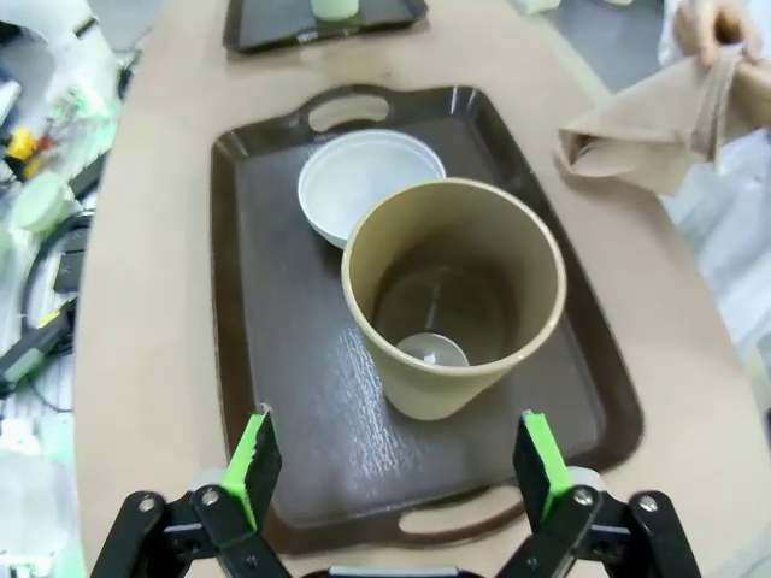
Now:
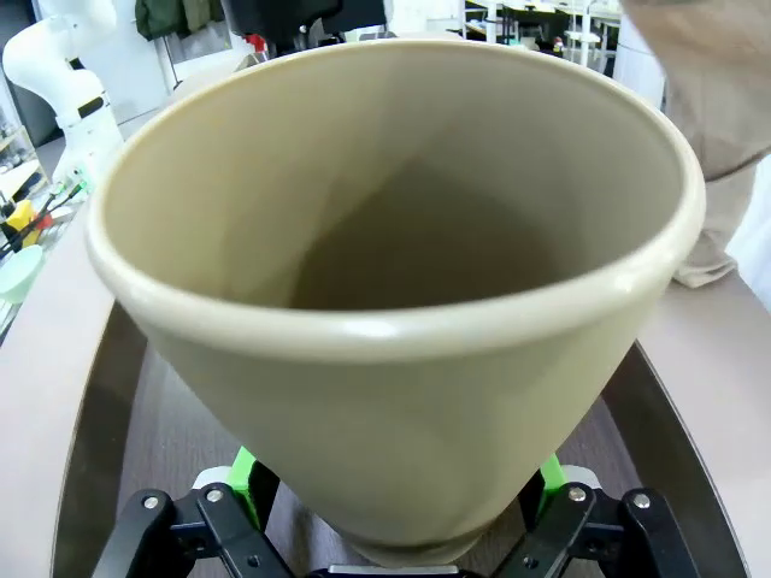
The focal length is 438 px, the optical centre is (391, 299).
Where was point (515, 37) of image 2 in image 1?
out of view
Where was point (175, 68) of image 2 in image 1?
out of view
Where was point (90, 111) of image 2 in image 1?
[83, 35]
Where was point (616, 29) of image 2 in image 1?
out of view
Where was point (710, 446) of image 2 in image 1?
[627, 331]
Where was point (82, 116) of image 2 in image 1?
[75, 41]
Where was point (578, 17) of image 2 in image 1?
out of view
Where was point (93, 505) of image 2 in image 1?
[240, 392]
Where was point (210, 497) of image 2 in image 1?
on the gripper
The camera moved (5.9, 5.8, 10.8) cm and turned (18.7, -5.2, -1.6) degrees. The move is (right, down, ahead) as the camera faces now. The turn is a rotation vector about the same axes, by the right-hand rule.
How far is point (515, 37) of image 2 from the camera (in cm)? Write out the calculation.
Same point in image 1: out of view, so can't triangulate
Depth by eye ~ 238.5 cm
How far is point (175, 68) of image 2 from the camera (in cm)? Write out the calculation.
Same point in image 1: out of view, so can't triangulate
Depth by eye ~ 327.5 cm
